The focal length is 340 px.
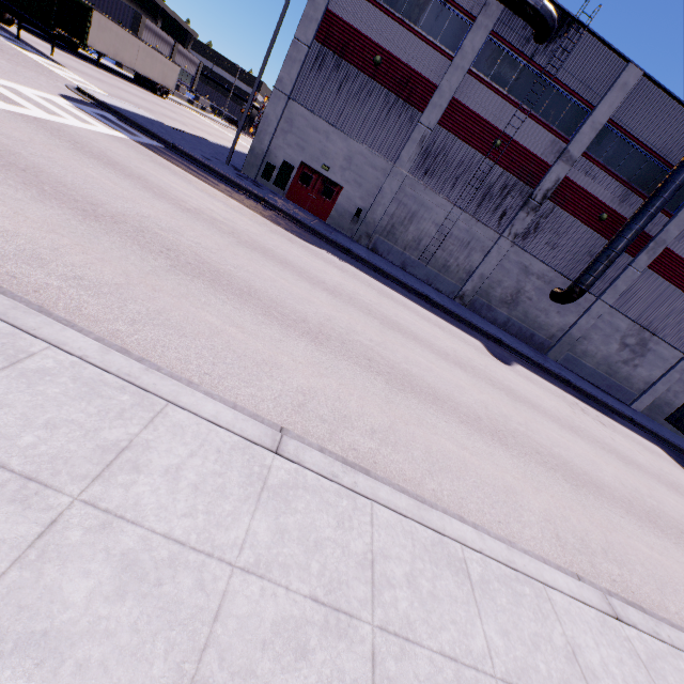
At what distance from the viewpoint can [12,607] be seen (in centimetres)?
188

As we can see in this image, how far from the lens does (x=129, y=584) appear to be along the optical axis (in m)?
2.22

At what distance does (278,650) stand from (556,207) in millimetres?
25125

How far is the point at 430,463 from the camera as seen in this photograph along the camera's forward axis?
18.8ft

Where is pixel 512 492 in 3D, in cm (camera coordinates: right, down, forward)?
(317, 279, 636)

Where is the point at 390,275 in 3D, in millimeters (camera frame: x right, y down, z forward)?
(2633, -3616, 18516)

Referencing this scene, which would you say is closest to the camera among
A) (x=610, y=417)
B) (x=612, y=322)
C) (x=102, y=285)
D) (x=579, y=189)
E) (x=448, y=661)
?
(x=448, y=661)

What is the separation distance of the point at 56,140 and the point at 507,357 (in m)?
19.2

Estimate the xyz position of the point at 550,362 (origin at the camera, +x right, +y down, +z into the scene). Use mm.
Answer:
(13813, 1378, 22609)

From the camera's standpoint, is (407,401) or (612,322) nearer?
(407,401)

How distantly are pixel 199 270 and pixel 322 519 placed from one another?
18.9ft

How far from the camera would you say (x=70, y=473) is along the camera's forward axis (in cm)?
257

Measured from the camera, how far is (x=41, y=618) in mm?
1905

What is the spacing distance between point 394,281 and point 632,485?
494 inches

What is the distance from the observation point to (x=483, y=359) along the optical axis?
14266 millimetres

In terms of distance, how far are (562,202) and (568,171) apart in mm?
1700

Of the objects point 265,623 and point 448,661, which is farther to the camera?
point 448,661

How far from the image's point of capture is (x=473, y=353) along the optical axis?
14.3 meters

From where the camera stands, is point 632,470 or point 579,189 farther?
point 579,189

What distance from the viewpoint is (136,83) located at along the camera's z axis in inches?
1470

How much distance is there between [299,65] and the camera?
61.7ft

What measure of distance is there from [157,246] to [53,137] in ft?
19.3

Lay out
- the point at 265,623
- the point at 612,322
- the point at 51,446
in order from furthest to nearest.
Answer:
the point at 612,322 > the point at 51,446 > the point at 265,623
